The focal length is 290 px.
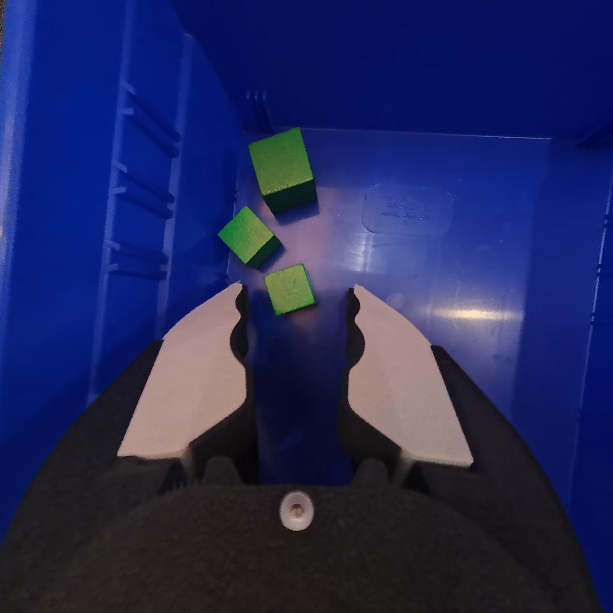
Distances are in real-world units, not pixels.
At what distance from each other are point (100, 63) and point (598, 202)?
204 millimetres

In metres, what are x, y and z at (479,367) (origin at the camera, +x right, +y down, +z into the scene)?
(0.087, 0.031, 0.148)

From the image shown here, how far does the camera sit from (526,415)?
14.5 centimetres

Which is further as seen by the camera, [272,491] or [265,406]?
[265,406]

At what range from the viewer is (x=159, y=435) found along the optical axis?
0.063m

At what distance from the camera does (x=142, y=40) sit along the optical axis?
0.091 m

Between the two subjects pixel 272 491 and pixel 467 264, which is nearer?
pixel 272 491

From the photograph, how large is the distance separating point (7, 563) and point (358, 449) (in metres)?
0.067

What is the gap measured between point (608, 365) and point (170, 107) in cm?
21.0

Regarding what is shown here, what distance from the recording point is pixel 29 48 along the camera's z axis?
0.206 feet

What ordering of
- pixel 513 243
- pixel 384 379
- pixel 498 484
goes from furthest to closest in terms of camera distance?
1. pixel 513 243
2. pixel 384 379
3. pixel 498 484

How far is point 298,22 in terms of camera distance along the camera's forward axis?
0.103 meters

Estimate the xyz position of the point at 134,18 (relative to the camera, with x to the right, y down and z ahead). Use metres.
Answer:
(-0.051, -0.085, 0.087)

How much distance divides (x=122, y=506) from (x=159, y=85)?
0.123 m

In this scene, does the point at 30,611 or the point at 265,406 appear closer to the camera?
the point at 30,611

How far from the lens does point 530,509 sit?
0.178ft

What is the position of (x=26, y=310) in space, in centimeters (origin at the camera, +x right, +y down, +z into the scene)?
(-6.6, 0.1, 6.8)

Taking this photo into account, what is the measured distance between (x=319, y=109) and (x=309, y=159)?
0.022 m

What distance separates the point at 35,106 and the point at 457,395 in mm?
122

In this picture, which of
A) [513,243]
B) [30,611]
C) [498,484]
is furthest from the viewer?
[513,243]

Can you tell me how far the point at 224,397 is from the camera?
0.073m

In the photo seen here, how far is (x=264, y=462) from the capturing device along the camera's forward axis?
0.520 ft

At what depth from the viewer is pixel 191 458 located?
62 millimetres
